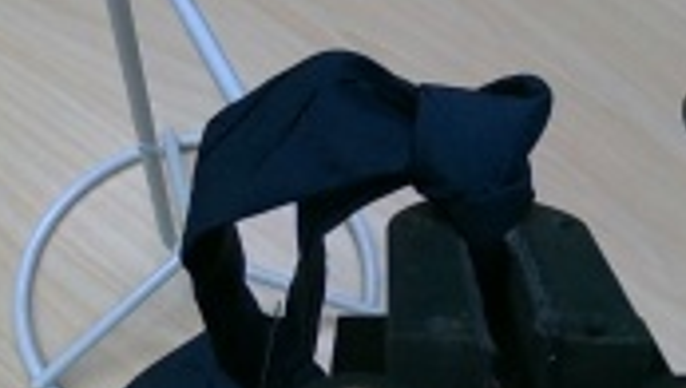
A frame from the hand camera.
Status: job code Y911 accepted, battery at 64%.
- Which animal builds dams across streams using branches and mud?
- The beaver
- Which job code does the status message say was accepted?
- Y911
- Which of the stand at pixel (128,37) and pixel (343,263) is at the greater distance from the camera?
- pixel (343,263)
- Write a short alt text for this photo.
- Gripper holding knotted navy fabric near a wire frame
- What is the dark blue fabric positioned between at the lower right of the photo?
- The fabric is between two dark gripper fingers.
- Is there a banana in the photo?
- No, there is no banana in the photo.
